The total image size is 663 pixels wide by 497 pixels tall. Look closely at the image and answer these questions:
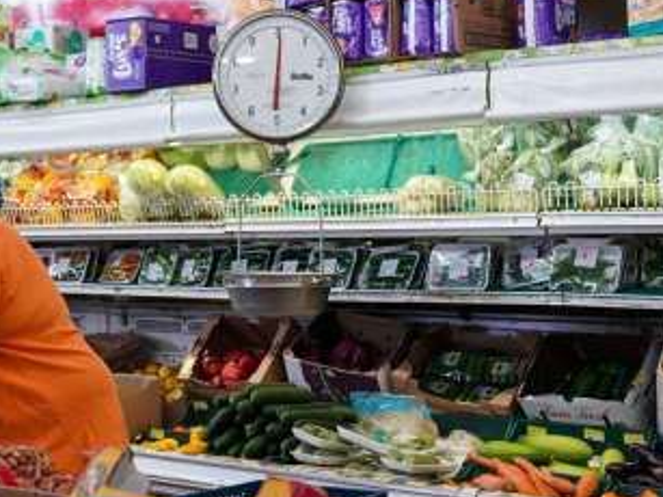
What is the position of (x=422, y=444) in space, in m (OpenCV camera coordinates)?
(0.29, 0.64, 4.41)

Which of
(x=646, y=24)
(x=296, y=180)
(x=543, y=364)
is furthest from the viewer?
(x=296, y=180)

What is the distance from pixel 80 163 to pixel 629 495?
3.24 m

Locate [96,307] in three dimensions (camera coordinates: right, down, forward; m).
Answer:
(-1.18, 0.30, 6.71)

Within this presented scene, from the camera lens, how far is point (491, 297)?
4601mm

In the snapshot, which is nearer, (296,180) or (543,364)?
(543,364)

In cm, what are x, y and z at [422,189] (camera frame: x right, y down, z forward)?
(32, -21, 491)

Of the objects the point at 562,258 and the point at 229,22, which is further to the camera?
the point at 229,22

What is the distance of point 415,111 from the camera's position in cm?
449

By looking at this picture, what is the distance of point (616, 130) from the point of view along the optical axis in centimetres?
481

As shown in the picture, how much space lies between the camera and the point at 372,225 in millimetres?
4785

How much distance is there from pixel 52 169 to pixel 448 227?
2493 millimetres

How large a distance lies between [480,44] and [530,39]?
17 cm

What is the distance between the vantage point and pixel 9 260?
3484mm

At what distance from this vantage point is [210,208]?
5.52 metres

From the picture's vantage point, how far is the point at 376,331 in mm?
5536

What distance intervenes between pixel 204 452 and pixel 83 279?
1404 millimetres

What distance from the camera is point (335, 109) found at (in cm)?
459

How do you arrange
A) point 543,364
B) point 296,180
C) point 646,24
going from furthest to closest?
point 296,180
point 543,364
point 646,24

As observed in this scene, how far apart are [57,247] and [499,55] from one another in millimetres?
2710

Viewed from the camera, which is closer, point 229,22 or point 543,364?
point 543,364

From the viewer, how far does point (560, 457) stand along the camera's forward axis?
439 centimetres

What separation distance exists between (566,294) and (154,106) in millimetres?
1702
